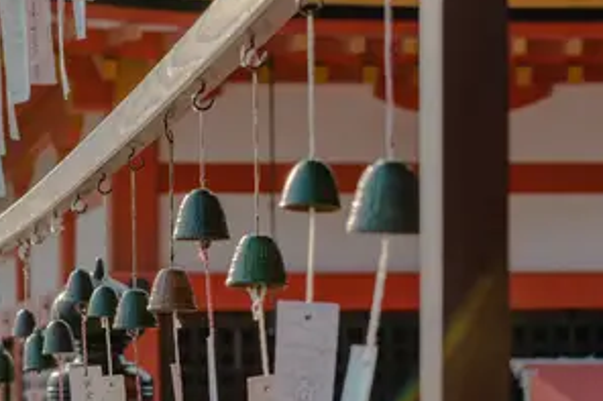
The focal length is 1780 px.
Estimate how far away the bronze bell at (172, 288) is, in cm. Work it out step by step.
Edge pixels: (148, 303), (196, 303)
Actual span ~ 10.0 cm
Span in pixels = 196 - 148 = 48 px
Distance = focal length * actual span / span in pixels = 1780 * 10.0 / 48 = 370.8 cm
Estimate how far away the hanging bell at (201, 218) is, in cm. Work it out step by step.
Edge pixels: (173, 232), (229, 232)
Actual span ~ 10.3 cm
Span in pixels = 229 - 173 = 56 px
Distance = focal length * actual span / span in pixels = 1780 * 10.3 / 56 = 327.4 cm
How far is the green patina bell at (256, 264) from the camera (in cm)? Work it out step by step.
Edge pixels: (226, 275), (286, 275)
Actual span ~ 9.1 cm
Span in pixels = 286 - 226 = 60 px
Distance = focal length * actual span / span in pixels = 1780 * 9.1 / 60 = 270.0 cm
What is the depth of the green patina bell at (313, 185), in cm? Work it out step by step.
Edge pixels: (279, 202), (340, 202)
Actual span ~ 8.1 cm
Span in pixels = 340 - 279 = 61 px
Distance = focal length * actual span / span in pixels = 1780 * 8.1 / 61 = 236.4 cm
